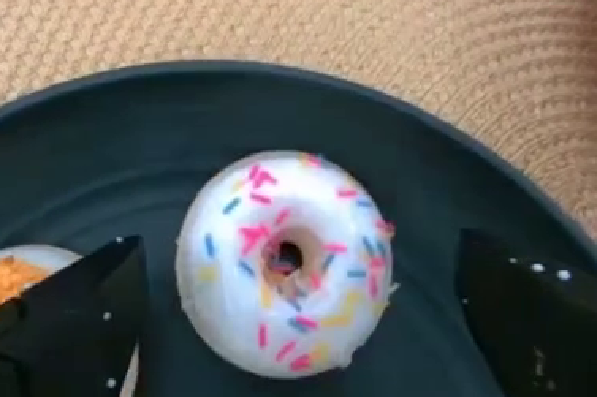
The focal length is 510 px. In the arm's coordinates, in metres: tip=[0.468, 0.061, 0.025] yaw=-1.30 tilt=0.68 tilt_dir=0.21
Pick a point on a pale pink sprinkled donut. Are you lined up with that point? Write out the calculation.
Pale pink sprinkled donut: pixel (284, 260)
Going straight down, the gripper lands at: (294, 247)
Gap right in the picture ≈ -0.002 m
Gap up in the picture ≈ -0.003 m
Picture right, in the arm's axes = (cos(yaw), sin(yaw)) = (cos(-1.30), sin(-1.30)) = (0.267, -0.964)
Picture up, in the arm's axes = (-sin(yaw), cos(yaw)) = (0.964, 0.267)
Move = gap right × picture right + gap up × picture up = -0.002 × (0.267, -0.964) + (-0.003) × (0.964, 0.267) = (-0.003, 0.001) m
Goal = tip + move = (0.468, 0.061) + (-0.003, 0.001) = (0.465, 0.062) m
Length of the move = √((-0.003)² + 0.001²) = 0.003 m
Lined up (within 0.02 m)? 0.003 < 0.02, so yes
